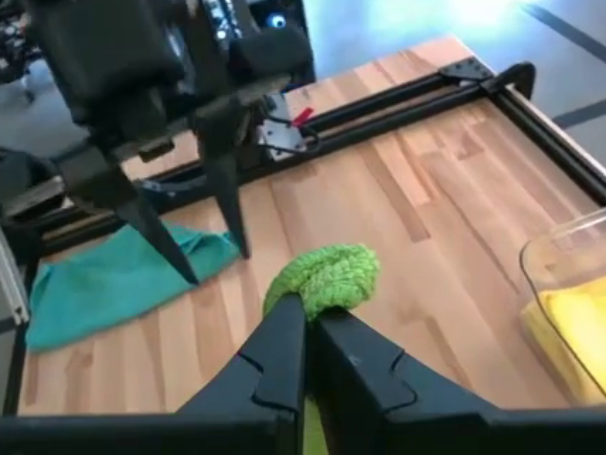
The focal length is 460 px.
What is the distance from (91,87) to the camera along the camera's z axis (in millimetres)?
183

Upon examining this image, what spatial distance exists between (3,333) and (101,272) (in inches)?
53.59

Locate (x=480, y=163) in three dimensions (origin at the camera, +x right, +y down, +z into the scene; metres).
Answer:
(0.233, -0.084, 0.626)

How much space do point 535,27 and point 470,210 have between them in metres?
2.15

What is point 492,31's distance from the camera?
2340 millimetres

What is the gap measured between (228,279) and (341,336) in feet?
1.69

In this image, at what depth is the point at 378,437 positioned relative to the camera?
0.205ft

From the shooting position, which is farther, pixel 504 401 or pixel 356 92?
pixel 356 92

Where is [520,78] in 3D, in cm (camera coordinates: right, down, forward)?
(31.3, -21.5, 68.9)

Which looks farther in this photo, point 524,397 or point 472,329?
point 472,329

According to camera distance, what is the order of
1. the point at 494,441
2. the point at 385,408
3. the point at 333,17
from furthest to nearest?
the point at 333,17 → the point at 385,408 → the point at 494,441

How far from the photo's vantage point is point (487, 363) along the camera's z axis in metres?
0.46

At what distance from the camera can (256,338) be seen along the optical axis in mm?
79

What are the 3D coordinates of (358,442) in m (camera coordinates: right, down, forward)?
(0.008, 0.033, 0.071)

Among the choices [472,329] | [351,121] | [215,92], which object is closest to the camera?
[215,92]

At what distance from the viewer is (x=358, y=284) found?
104 millimetres

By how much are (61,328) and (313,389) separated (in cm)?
58.0

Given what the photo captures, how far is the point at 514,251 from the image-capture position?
53.5 centimetres

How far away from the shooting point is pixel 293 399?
61 millimetres

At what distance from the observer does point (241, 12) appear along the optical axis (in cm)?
175.0

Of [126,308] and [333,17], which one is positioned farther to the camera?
[333,17]

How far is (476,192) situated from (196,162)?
0.41 meters

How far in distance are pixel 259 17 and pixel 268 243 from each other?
1.62 meters
